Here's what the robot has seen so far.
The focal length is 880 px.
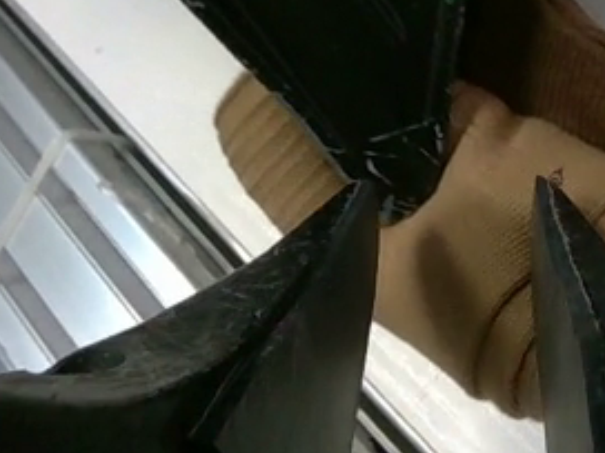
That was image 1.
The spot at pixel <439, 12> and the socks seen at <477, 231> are 4.1 cm apart.
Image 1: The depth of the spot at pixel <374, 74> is 15.7 cm.
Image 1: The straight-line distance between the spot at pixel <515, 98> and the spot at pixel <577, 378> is 9.8 cm.
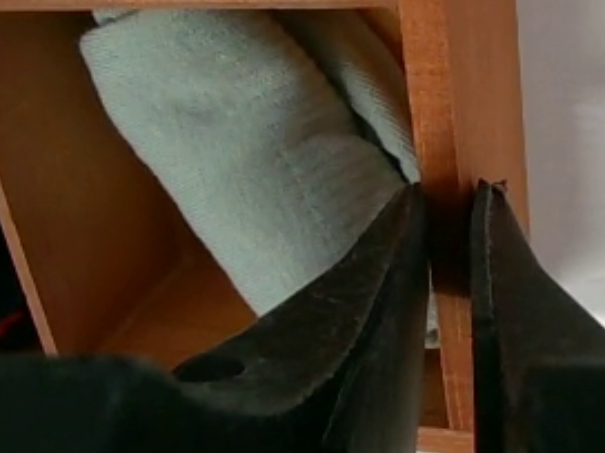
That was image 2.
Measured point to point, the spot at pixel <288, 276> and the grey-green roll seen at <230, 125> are 2.9 cm apart.
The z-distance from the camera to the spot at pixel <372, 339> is 8.9 cm.
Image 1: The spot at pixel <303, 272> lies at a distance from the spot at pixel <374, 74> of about 6.1 cm.
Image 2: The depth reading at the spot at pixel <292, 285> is 16.6 cm.
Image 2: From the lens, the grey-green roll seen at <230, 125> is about 16.3 cm away.
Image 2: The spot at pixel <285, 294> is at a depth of 16.8 cm.
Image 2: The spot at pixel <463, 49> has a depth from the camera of 12.9 cm.
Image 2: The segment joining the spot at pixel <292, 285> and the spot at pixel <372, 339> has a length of 7.8 cm.
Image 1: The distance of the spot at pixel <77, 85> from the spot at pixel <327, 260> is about 18.6 cm.
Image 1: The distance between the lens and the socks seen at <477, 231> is 15.8 cm.
